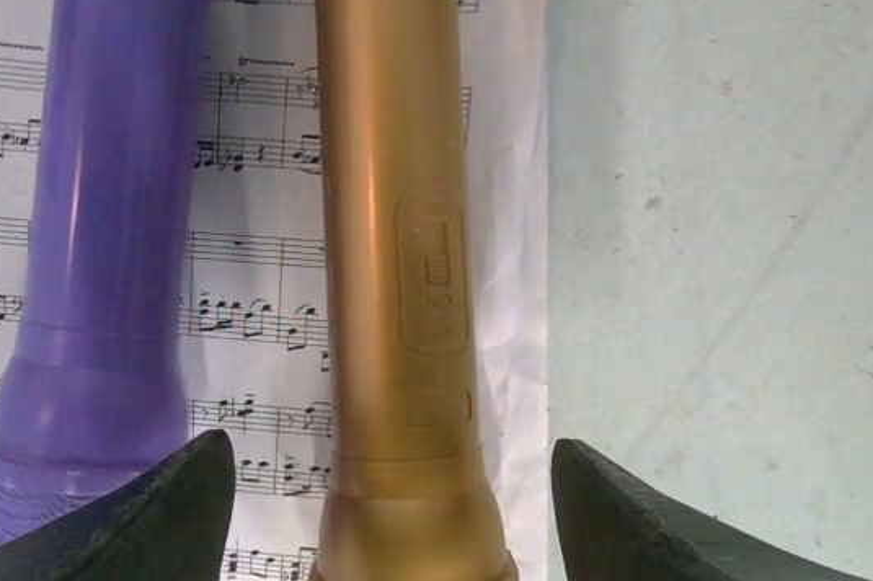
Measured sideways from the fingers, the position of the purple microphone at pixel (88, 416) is six centimetres to the left.
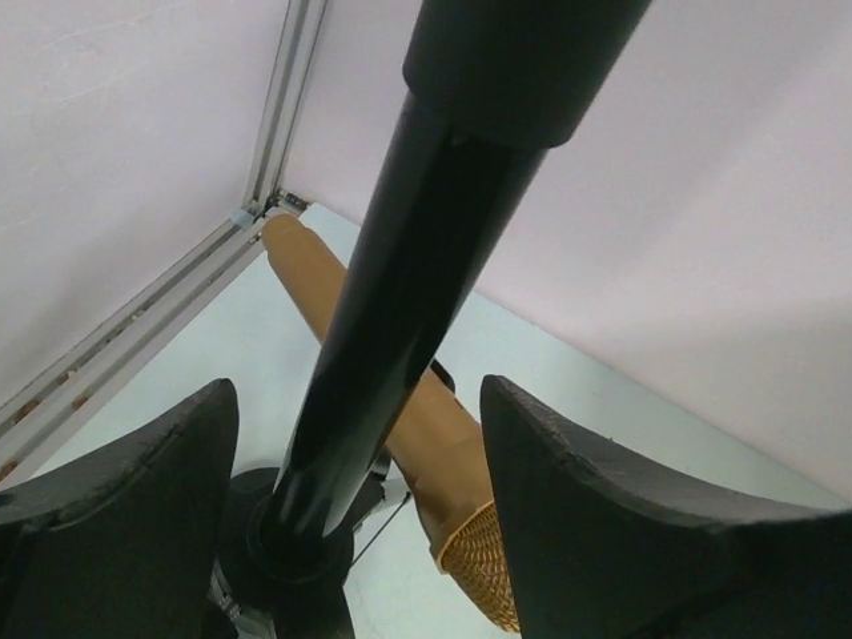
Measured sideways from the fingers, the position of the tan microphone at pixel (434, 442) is three centimetres to the right.
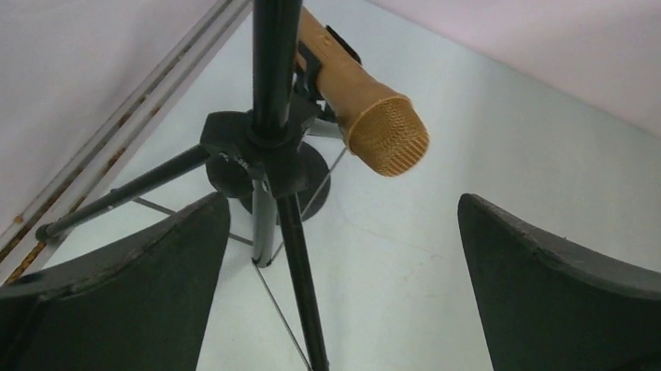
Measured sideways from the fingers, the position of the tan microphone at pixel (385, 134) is three centimetres to the right.
